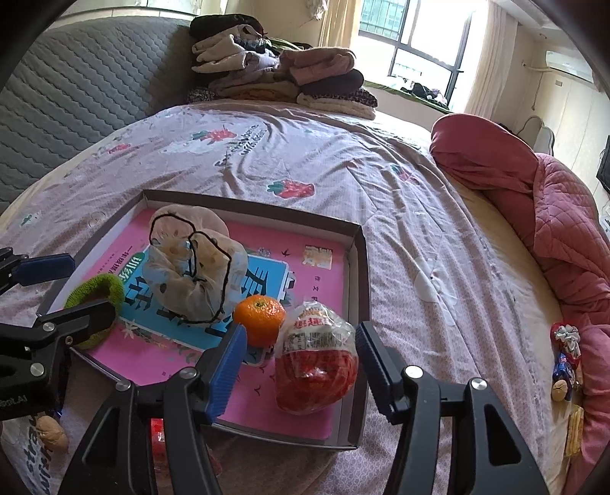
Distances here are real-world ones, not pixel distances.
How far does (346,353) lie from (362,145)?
563 mm

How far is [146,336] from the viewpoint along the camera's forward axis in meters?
0.160

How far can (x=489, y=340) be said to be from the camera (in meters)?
0.194

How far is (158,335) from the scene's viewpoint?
16.3 cm

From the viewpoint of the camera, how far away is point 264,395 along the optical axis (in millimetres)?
148

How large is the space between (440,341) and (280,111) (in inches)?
30.47

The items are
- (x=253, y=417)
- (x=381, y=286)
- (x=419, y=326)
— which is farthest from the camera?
(x=381, y=286)

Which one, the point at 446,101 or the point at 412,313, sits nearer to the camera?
the point at 412,313

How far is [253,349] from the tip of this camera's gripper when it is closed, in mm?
65

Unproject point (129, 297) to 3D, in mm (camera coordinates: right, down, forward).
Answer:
(-168, 30, 181)

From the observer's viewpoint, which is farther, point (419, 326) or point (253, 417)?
point (419, 326)

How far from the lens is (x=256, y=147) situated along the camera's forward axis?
1.436 feet

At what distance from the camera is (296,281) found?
228 mm

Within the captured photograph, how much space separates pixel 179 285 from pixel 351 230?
0.190 meters

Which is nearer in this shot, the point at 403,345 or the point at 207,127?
the point at 403,345

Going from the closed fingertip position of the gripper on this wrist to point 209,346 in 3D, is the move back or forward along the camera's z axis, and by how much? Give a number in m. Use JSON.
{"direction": "forward", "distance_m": 0.038}

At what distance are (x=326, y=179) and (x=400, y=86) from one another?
9.239 ft

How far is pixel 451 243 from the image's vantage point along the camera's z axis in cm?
32.0

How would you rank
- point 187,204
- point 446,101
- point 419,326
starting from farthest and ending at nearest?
point 446,101 → point 187,204 → point 419,326

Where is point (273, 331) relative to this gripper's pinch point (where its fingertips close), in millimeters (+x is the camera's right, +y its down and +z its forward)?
(-22, 10, 32)

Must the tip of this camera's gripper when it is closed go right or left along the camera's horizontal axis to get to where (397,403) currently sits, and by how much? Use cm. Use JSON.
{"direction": "right", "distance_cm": 3.0}

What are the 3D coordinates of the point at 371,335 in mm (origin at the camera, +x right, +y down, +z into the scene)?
(31, 31, 99)

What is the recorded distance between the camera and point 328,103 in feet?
2.884

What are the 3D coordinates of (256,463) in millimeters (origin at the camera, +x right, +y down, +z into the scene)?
(-31, 132, 114)

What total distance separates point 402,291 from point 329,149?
1.240ft

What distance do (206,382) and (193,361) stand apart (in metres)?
0.104

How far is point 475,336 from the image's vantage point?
20.5 centimetres
